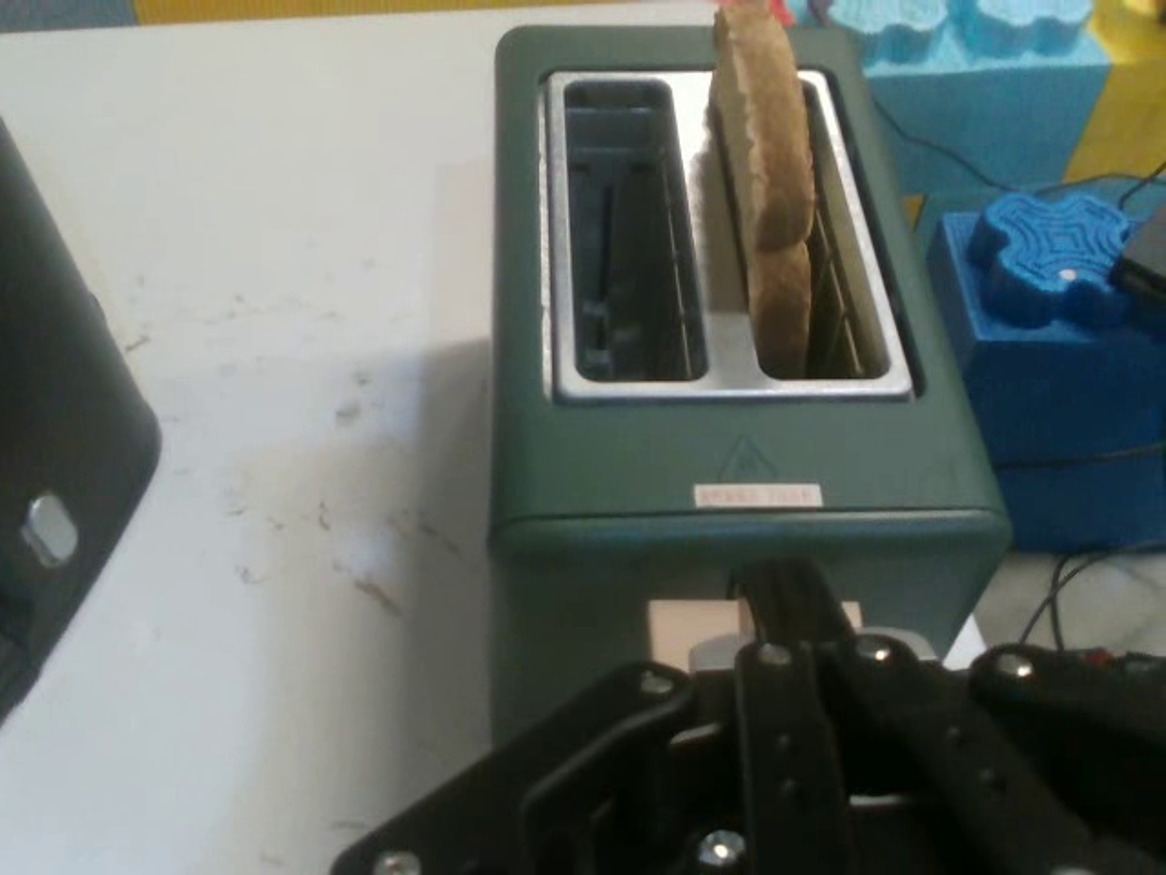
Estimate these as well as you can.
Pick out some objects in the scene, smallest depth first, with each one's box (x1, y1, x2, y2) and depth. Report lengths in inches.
green toaster: [490, 27, 1009, 740], 10.6 in
bread slice: [711, 5, 814, 250], 10.9 in
bread slice: [747, 242, 811, 379], 11.5 in
blue plastic block: [967, 195, 1131, 328], 33.1 in
blue plastic block: [927, 213, 1166, 552], 35.0 in
light blue plastic block: [829, 0, 1111, 193], 42.6 in
blue plastic block: [867, 29, 1111, 193], 43.8 in

